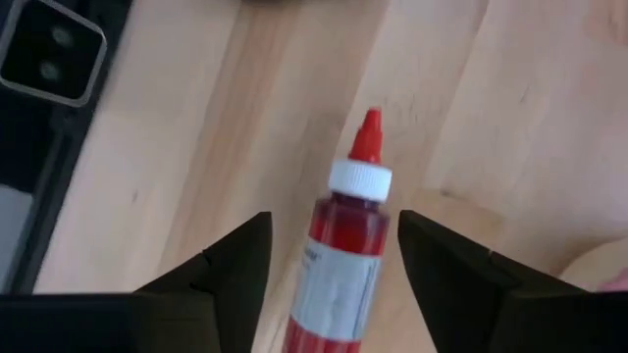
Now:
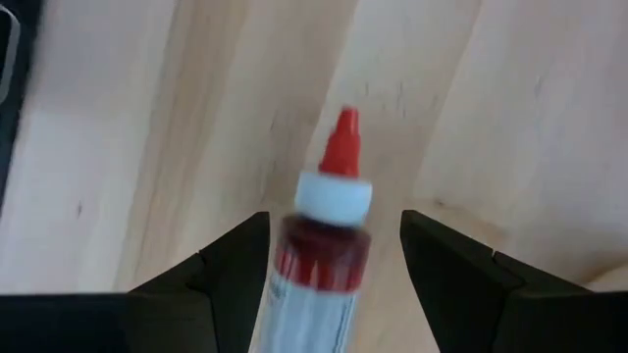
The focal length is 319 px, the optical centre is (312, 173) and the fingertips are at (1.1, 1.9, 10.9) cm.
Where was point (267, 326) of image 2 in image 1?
[302, 286]
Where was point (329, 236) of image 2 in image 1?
[357, 209]
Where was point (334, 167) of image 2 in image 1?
[361, 155]
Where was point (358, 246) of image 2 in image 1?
[381, 219]
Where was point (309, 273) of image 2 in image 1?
[341, 239]
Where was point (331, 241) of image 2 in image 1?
[359, 213]
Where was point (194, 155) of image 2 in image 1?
[239, 150]
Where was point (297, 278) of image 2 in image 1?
[331, 244]
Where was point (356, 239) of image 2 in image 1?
[379, 213]
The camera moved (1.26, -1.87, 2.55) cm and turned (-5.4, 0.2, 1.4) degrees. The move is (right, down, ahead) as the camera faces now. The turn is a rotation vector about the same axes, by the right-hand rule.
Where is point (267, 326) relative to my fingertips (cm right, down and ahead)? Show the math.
Match in image 1: (302, 286)
Lens distortion: small
With the camera's turn undone = (302, 286) rotated by (5.4, -0.2, -1.4) degrees = (304, 253)
Shift in y = 253 - 326 = -73 px
Pixels from centre = 253 - 173 = 80 px
Depth = (focal length × move down - pixels from centre × move ahead) / shift = (319 × (-1.87) - 80 × 2.55) / (-73) = (-596.53 - 204) / (-73) = -800.53 / (-73) = 11.0 cm
Right of the camera = (x - centre x) × depth / focal length = (267 - 312) × 11.0 / 319 = -1.6 cm
Down from the camera = (y - centre y) × depth / focal length = (326 - 173) × 11.0 / 319 = 5.3 cm
Offset = (right, down, depth) - fingertips = (-1.6, 5.3, 11.0) - (1.1, 1.9, 10.9) = (-2.7, 3.4, 0.1) cm
If I closed now, would that point be between the fingertips? no
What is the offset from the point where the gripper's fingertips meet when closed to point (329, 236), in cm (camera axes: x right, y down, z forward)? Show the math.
Match in image 1: (357, 209)
Lens distortion: small
With the camera's turn undone = (357, 209) rotated by (5.4, -0.2, -1.4) degrees = (356, 178)
Shift in y = 178 - 236 = -58 px
Pixels from centre = 178 - 173 = 5 px
Depth = (focal length × move down - pixels from centre × move ahead) / shift = (319 × (-1.87) - 5 × 2.55) / (-58) = (-596.53 - 12.75) / (-58) = -609.28 / (-58) = 10.5 cm
Right of the camera = (x - centre x) × depth / focal length = (329 - 312) × 10.5 / 319 = 0.6 cm
Down from the camera = (y - centre y) × depth / focal length = (236 - 173) × 10.5 / 319 = 2.1 cm
Offset = (right, down, depth) - fingertips = (0.6, 2.1, 10.5) - (1.1, 1.9, 10.9) = (-0.5, 0.2, -0.4) cm
If I closed now, would that point be between the fingertips? yes
